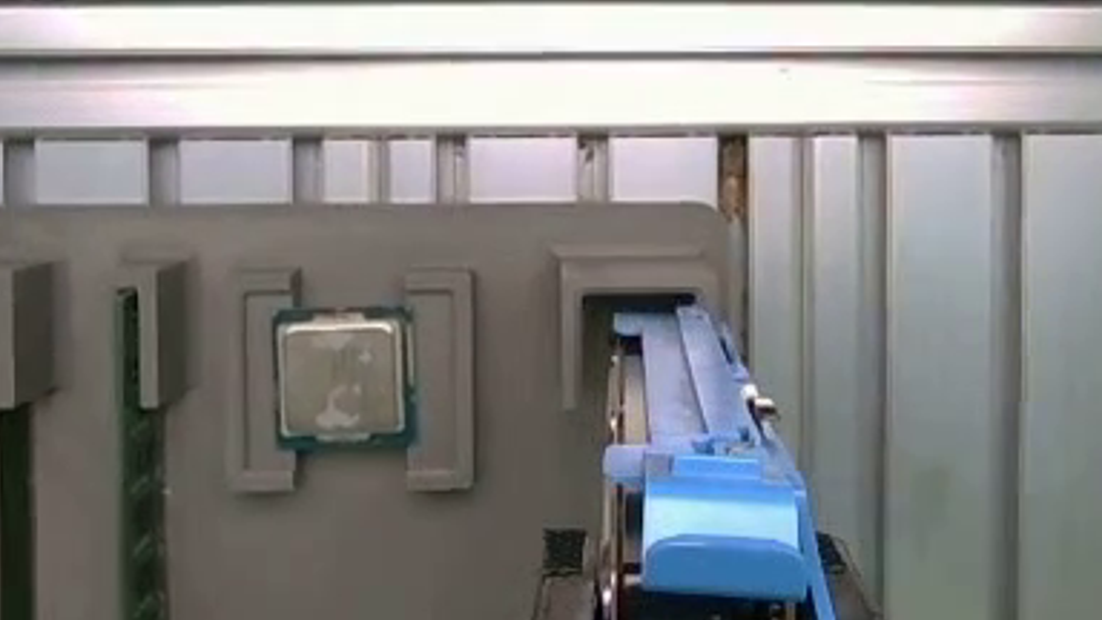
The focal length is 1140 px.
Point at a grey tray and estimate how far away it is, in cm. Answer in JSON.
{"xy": [483, 589], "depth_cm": 31.2}
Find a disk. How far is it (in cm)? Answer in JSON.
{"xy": [707, 572], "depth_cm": 12.5}
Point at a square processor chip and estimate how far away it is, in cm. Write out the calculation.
Position in the image: (345, 380)
Endpoints: (274, 378), (411, 378)
Apparent size = 411 - 274 = 137 px
Actual size ~ 3.6 cm
Depth = focal length * actual size / apparent size = 1140 * 3.6 / 137 = 30.0 cm
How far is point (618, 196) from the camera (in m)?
0.321
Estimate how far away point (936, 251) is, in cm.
32.9
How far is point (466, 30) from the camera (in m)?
0.319
